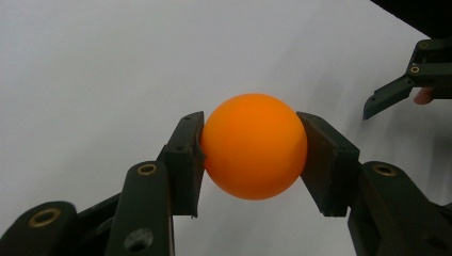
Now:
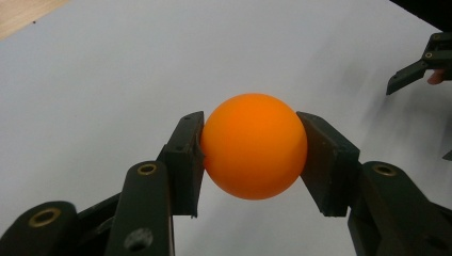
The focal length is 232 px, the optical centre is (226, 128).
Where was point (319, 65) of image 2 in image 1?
[280, 79]
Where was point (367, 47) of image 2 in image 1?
[339, 53]
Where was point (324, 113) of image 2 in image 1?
hidden
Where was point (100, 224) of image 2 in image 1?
on the gripper
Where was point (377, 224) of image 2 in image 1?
on the gripper
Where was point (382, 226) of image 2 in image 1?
on the gripper
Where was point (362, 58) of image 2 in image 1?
[335, 67]
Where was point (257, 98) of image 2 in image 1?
moved
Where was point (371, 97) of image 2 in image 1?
[347, 117]
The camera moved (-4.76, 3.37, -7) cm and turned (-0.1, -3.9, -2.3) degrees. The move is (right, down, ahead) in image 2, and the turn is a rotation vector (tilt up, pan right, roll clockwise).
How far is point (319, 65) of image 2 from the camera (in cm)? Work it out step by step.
In image 1: (280, 79)
Lens distortion: small
Corrected for the turn = (280, 79) rotated by (0.1, 3.9, 2.3) degrees = (299, 80)
Parallax in x = 299 − 319 = -20 px
Pixels from centre = 299 − 226 = 73 px
Depth = (focal length × move right − pixels from centre × move ahead) / parallax = (232 × (-4.76) − 73 × (-7)) / (-20) = (-1104.32 − (-511)) / (-20) = -593.32 / (-20) = 29.7 cm
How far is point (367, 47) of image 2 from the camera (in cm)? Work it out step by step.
In image 1: (339, 53)
Lens distortion: small
Corrected for the turn = (339, 53) rotated by (0.1, 3.9, 2.3) degrees = (362, 55)
Parallax in y = 55 − 47 = 8 px, too small to triangulate
Depth by eye ≈ 32.8 cm
